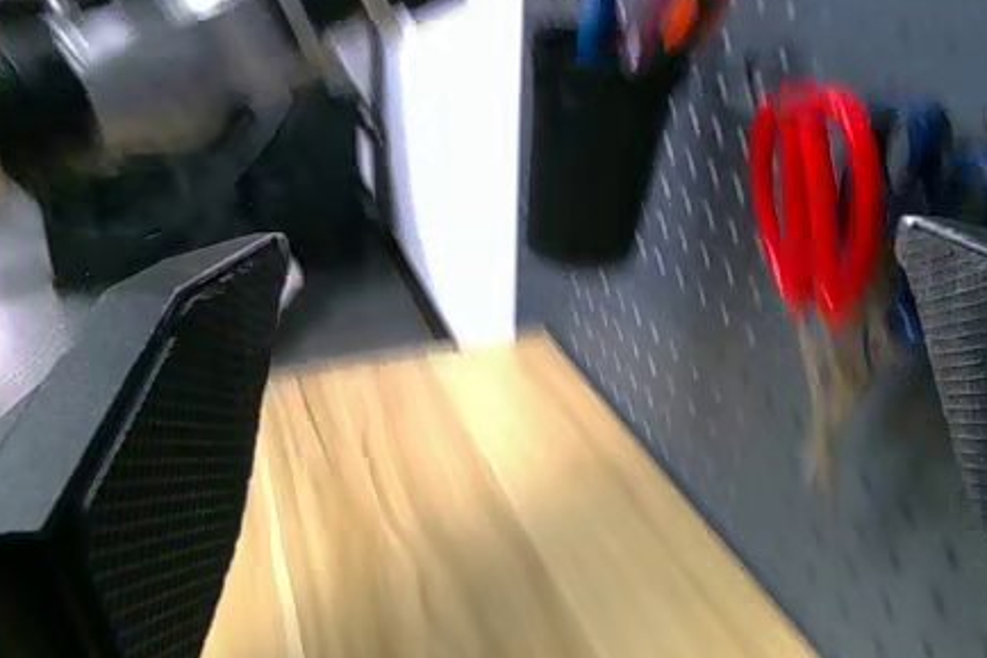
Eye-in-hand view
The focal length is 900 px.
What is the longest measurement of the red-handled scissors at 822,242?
0.082 metres
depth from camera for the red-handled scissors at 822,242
0.312 metres
